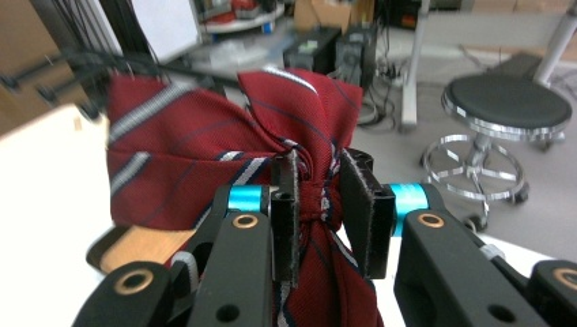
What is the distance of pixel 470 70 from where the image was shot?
74.05 inches

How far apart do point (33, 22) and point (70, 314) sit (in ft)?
6.051

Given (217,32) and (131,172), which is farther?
(217,32)

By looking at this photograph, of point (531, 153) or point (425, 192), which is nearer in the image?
point (425, 192)

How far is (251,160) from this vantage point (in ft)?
0.381

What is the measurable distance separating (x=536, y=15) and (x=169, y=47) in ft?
7.090

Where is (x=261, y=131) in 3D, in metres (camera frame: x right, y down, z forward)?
(-0.011, -0.013, 0.124)

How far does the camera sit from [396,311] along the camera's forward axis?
24.1cm

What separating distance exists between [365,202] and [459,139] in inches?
50.43

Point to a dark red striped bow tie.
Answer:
(225, 146)

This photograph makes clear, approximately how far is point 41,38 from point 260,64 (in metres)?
1.281

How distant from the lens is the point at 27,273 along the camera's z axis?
0.299 meters

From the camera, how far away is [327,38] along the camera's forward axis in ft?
4.969

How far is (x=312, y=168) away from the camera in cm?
11.4

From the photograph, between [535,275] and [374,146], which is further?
[374,146]

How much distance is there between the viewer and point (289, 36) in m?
2.631

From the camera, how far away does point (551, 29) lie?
4.346ft

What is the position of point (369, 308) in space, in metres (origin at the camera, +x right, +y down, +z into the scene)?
(0.026, 0.046, 0.094)
